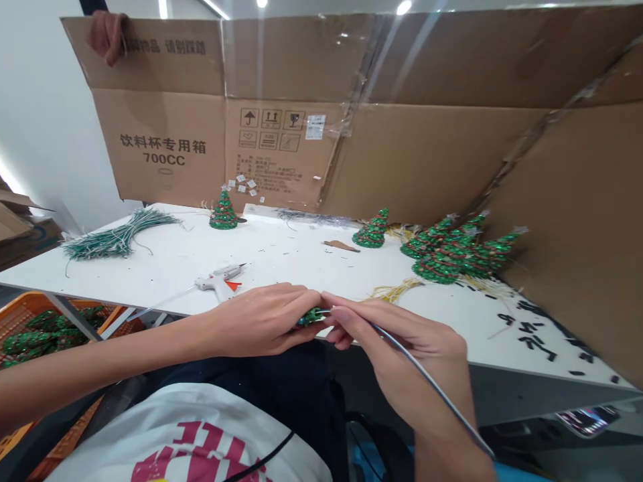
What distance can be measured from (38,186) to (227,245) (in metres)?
1.780

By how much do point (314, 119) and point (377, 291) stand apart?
657 millimetres

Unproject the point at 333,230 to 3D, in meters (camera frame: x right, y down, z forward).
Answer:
(0.036, -0.055, 0.842)

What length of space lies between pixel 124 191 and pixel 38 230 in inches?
37.87

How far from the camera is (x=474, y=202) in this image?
0.847m

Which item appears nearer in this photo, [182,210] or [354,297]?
[354,297]

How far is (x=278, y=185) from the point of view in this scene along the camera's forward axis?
75.1 cm

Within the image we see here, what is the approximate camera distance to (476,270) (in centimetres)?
72.3

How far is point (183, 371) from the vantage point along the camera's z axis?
0.370m

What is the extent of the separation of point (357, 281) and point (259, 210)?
566 millimetres

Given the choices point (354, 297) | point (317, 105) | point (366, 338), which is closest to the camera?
point (366, 338)

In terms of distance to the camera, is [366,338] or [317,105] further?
[317,105]

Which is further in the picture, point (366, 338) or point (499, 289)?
point (499, 289)

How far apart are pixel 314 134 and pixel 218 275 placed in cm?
62.2

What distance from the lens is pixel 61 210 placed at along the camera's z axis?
1071 millimetres

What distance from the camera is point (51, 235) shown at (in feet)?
3.336

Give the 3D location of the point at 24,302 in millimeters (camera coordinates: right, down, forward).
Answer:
(-1217, 345, 577)

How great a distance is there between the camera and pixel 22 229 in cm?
67.7

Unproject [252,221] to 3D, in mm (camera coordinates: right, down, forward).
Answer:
(-264, -101, 772)

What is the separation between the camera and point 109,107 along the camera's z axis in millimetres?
535

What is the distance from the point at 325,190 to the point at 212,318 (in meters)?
0.685

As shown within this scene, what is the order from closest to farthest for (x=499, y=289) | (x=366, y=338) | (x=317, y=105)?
1. (x=366, y=338)
2. (x=317, y=105)
3. (x=499, y=289)

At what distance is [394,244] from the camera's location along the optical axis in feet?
2.732
